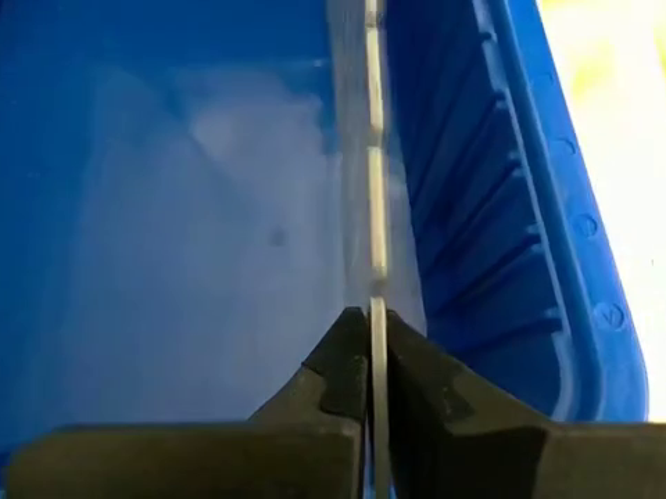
1. How far apart are the spot at column 106, row 252 and the spot at column 196, row 153 in real space, point to point?
9.9 cm
2. Depth reading at the spot at column 529, row 247?
17.7 cm
3. Estimate the real-world distance between the spot at column 529, row 247 and the spot at column 532, row 36.
9.6 cm
4. Please tell me the depth of the spot at column 532, row 36 as seen from the camera.
19.7 cm
5. Do you think the spot at column 196, row 153 or the spot at column 648, row 103 is closer to the camera?
the spot at column 196, row 153
6. the depth at the spot at column 106, row 252?
31.8 cm
7. How far away does the spot at column 86, row 205 sit from the point where this was shot?
33.1 cm
